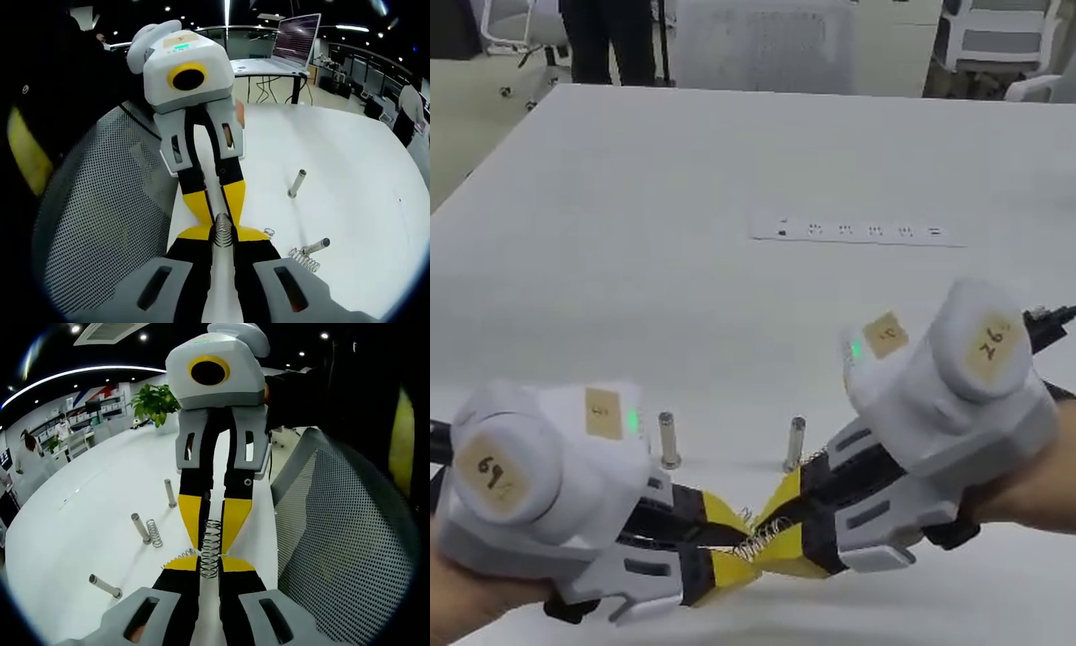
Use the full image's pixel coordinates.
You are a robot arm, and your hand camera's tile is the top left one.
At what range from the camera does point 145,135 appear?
23.4cm

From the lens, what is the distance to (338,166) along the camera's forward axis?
0.248 metres

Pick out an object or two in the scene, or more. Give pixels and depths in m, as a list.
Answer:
- spring (223, 233): 0.112 m

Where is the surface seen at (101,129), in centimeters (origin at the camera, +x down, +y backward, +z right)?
(-5.2, -15.4, -18.0)

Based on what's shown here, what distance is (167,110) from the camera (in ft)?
0.389

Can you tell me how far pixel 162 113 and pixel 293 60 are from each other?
20.23 inches

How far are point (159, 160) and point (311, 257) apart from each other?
1.004 ft

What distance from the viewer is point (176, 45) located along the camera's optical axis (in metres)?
0.066

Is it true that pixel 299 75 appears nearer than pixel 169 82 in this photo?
No

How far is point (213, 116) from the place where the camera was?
13.0 cm

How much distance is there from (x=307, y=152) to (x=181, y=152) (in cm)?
29.0

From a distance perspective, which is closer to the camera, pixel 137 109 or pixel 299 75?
pixel 137 109

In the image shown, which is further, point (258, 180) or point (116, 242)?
point (258, 180)

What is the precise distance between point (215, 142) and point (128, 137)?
162mm

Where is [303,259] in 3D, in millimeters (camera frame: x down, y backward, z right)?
(135, -140, 117)

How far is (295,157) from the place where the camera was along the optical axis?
28.0 cm

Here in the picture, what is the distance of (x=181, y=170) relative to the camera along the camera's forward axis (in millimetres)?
126

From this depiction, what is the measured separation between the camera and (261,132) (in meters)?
0.354
